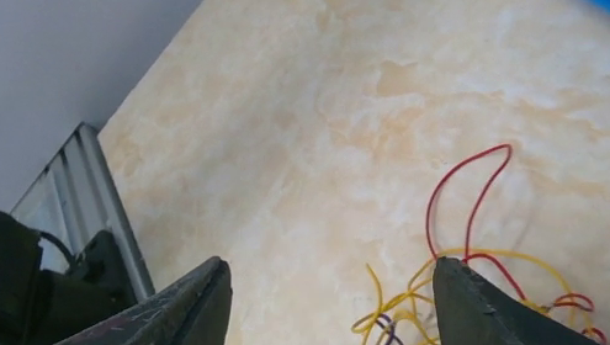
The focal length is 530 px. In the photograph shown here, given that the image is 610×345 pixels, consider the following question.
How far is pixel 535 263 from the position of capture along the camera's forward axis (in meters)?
0.244

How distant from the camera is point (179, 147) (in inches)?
19.88

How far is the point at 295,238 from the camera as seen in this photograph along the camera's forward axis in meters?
0.356

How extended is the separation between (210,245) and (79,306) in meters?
0.103

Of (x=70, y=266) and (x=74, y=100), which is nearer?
(x=70, y=266)

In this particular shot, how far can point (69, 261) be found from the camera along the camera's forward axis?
1.652ft

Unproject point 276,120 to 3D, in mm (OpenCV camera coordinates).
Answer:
(-21, -41, 426)

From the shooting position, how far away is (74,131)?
0.672 meters

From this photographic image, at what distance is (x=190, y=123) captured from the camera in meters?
0.510

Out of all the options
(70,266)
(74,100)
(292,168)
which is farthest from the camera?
(74,100)

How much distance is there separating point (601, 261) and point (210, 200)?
0.975 ft

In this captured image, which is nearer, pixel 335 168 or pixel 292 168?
pixel 335 168

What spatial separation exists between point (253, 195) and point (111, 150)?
0.257 meters

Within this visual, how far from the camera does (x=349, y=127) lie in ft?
1.206

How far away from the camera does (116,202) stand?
53.5 cm

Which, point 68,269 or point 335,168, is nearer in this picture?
point 335,168

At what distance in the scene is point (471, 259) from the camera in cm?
26.7

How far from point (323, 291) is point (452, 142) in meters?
0.118

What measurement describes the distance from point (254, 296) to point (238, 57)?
242mm

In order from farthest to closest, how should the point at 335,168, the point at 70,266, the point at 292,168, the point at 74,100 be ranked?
the point at 74,100 → the point at 70,266 → the point at 292,168 → the point at 335,168

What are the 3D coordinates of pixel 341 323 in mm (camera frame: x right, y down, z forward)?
(21, 86, 302)

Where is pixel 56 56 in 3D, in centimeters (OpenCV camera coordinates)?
(-27.6, -12.9, 62.1)

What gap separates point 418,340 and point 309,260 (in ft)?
0.313
